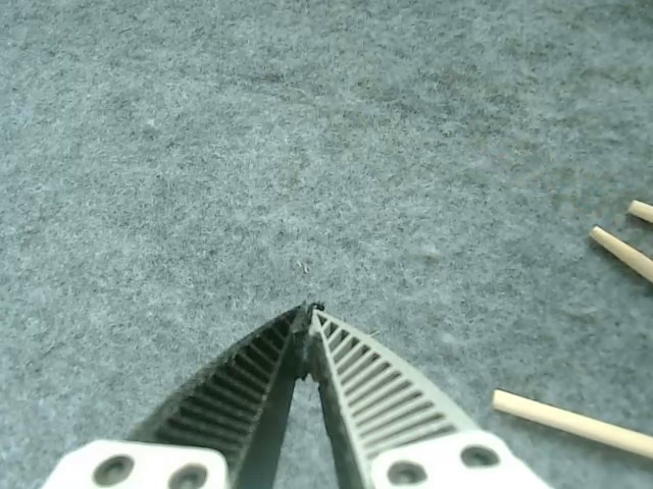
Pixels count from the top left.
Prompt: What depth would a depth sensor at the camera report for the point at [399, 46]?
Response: ~198 millimeters

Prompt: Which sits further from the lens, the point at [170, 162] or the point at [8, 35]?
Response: the point at [8, 35]

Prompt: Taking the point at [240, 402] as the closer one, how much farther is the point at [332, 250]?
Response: ~82 millimeters

